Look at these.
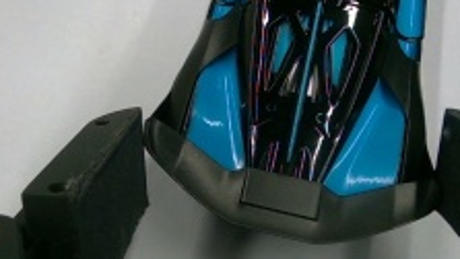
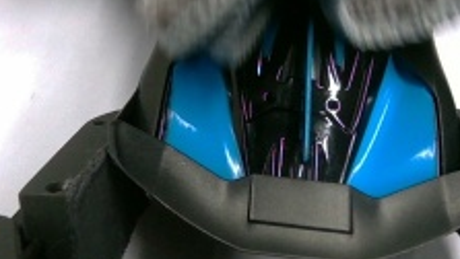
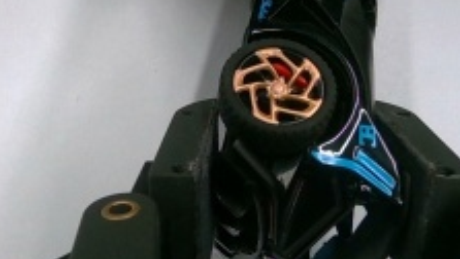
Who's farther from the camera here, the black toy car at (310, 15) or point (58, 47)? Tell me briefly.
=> Looks like point (58, 47).
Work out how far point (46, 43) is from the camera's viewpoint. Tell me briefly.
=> It's 0.166 metres away.
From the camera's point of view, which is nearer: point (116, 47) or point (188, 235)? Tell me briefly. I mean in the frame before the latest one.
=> Point (188, 235) is in front.
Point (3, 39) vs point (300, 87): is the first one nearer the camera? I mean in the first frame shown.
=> nope
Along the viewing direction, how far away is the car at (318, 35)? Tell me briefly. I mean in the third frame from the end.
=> Close to 0.112 metres.
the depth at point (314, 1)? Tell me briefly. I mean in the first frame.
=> Looks like 0.115 metres.
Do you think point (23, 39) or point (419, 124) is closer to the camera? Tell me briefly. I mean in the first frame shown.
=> I'd say point (419, 124).
